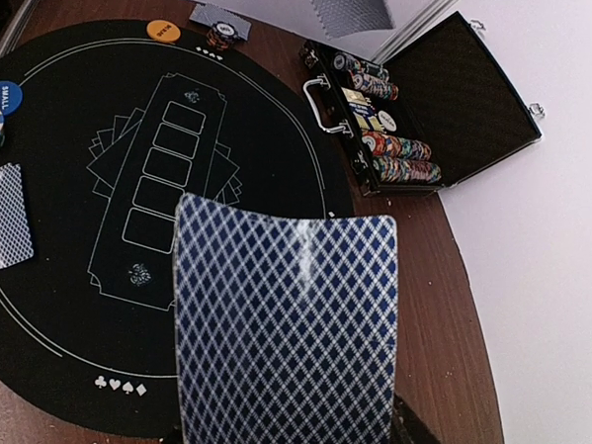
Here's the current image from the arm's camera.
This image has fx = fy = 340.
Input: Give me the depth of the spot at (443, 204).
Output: Around 611 millimeters
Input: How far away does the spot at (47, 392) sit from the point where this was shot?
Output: Around 174 millimeters
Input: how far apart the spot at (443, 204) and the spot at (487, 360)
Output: Around 308 millimeters
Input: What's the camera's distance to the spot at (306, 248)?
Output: Around 78 millimeters
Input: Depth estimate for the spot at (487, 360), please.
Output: Around 498 millimeters
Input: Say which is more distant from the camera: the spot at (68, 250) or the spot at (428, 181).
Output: The spot at (428, 181)
